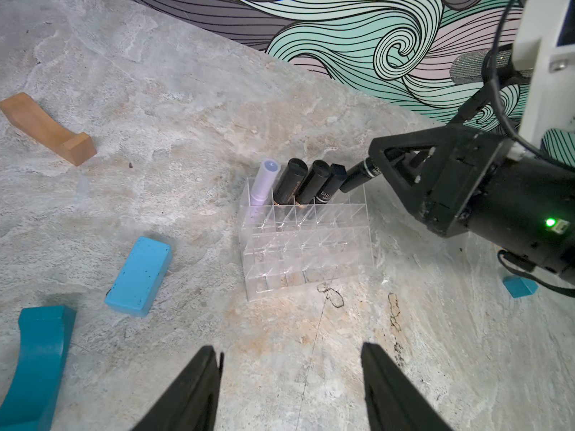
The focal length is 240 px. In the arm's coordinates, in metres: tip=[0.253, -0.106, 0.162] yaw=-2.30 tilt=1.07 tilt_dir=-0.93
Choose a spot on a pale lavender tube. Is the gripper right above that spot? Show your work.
Pale lavender tube: pixel (260, 192)
Spot straight below the gripper: (230, 371)
Offset right in the image ≈ -0.002 m
Offset up in the image ≈ 0.135 m
Image right, in the arm's axes = (cos(yaw), sin(yaw)) = (cos(-2.30), sin(-2.30)) = (-0.666, -0.746)
Image up, in the arm's axes = (-sin(yaw), cos(yaw)) = (0.746, -0.666)
Move = offset right · image right + offset up · image up = -0.002 · (-0.666, -0.746) + 0.135 · (0.746, -0.666) = (0.102, -0.088) m
Target = tip + move = (0.253, -0.106) + (0.102, -0.088) = (0.355, -0.194) m
Distance to move = √(0.102² + (-0.088)²) = 0.135 m
Lined up (within 0.02 m)? 0.135 ≥ 0.02, so no
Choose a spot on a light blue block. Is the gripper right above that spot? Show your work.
Light blue block: pixel (130, 297)
Spot straight below the gripper: (230, 371)
Offset right in the image ≈ -0.089 m
Offset up in the image ≈ 0.046 m
Image right, in the arm's axes = (cos(yaw), sin(yaw)) = (cos(-2.30), sin(-2.30)) = (-0.666, -0.746)
Image up, in the arm's axes = (-sin(yaw), cos(yaw)) = (0.746, -0.666)
Move = offset right · image right + offset up · image up = -0.089 · (-0.666, -0.746) + 0.046 · (0.746, -0.666) = (0.094, 0.036) m
Target = tip + move = (0.253, -0.106) + (0.094, 0.036) = (0.347, -0.070) m
Distance to move = √(0.094² + 0.036²) = 0.101 m
Lined up (within 0.02 m)? 0.101 ≥ 0.02, so no
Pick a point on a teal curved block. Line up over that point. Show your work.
Teal curved block: pixel (27, 407)
Spot straight below the gripper: (230, 371)
Offset right in the image ≈ -0.130 m
Offset up in the image ≈ -0.021 m
Image right, in the arm's axes = (cos(yaw), sin(yaw)) = (cos(-2.30), sin(-2.30)) = (-0.666, -0.746)
Image up, in the arm's axes = (-sin(yaw), cos(yaw)) = (0.746, -0.666)
Move = offset right · image right + offset up · image up = -0.130 · (-0.666, -0.746) + (-0.021) · (0.746, -0.666) = (0.071, 0.111) m
Target = tip + move = (0.253, -0.106) + (0.071, 0.111) = (0.324, 0.005) m
Distance to move = √(0.071² + 0.111²) = 0.132 m
Lined up already (within 0.02 m)? 0.132 ≥ 0.02, so no
